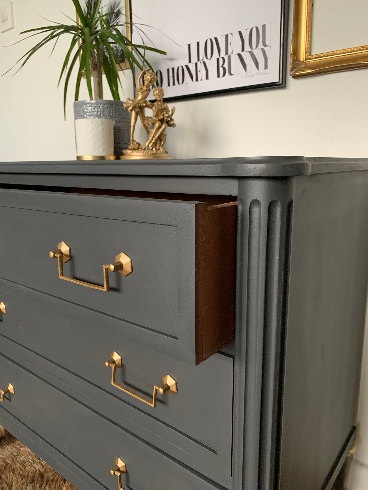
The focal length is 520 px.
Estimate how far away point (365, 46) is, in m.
1.09
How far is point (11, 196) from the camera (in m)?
0.98
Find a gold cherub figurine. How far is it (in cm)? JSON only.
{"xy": [147, 121], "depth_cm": 121.5}
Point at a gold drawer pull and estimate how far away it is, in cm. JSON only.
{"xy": [114, 267], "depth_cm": 82.9}
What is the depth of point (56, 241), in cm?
93.1
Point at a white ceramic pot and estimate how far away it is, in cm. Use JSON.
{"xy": [108, 113], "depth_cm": 126.4}
